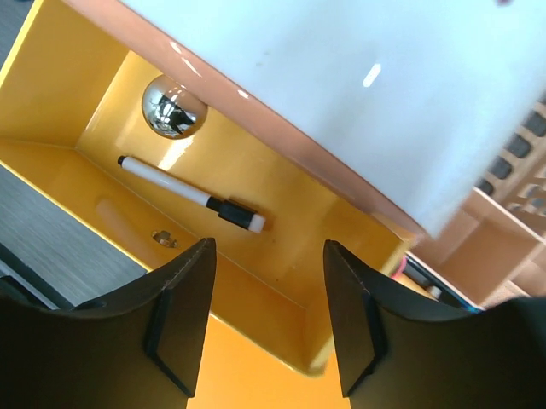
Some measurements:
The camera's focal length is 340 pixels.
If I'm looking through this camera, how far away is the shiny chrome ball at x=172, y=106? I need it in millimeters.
212
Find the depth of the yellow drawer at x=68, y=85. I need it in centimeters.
20.2
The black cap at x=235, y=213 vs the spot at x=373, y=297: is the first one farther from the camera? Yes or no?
yes
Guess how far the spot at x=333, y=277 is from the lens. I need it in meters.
0.123
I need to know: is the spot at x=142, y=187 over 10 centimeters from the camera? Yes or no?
yes
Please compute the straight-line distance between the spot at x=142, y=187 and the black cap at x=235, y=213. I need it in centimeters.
7.2
